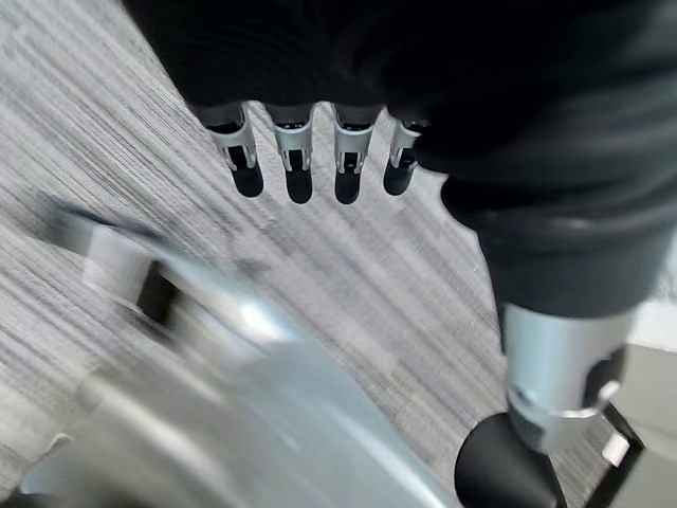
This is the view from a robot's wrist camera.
the point at x=40, y=53 distance from lens: 19.6 in
camera-to-point at x=285, y=209 distance: 24.0 in
depth reading for the point at x=46, y=175: 19.7 in
nearest pick (the point at x=48, y=143, the point at x=235, y=107): The point at x=235, y=107
the point at x=195, y=259 depth value: 22.2 in
Distance (the point at x=48, y=143, the point at x=40, y=53): 5.5 in
